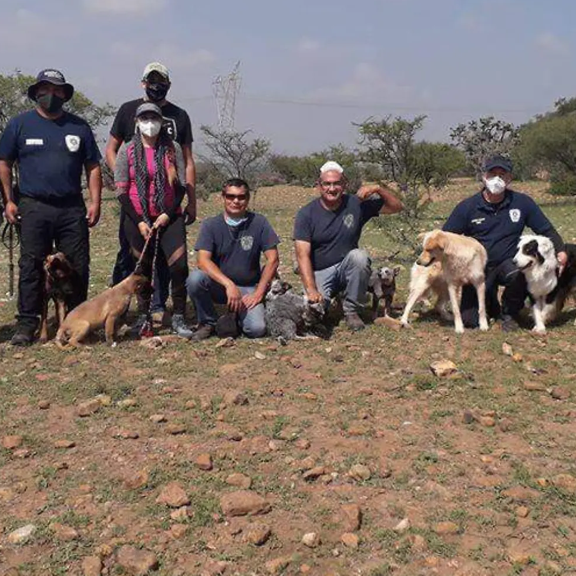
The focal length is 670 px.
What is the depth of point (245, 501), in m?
3.293
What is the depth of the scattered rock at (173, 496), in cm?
337.9
